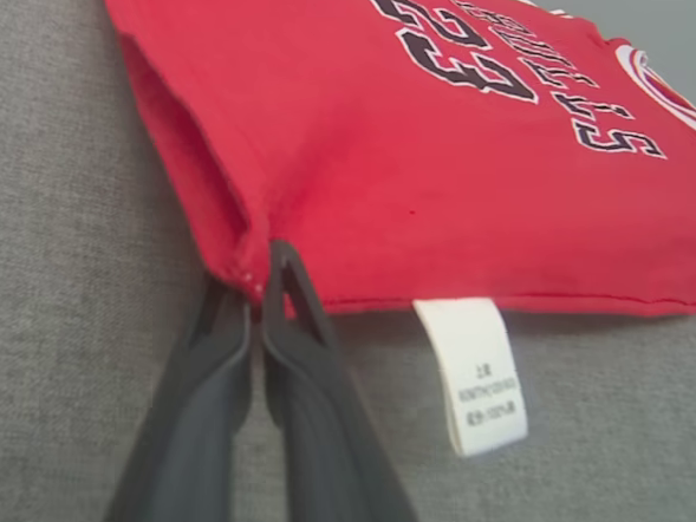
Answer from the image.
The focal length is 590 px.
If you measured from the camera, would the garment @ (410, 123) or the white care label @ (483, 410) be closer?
The white care label.
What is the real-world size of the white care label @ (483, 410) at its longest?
Around 30 mm.
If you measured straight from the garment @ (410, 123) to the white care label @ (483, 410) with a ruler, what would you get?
Around 105 mm.
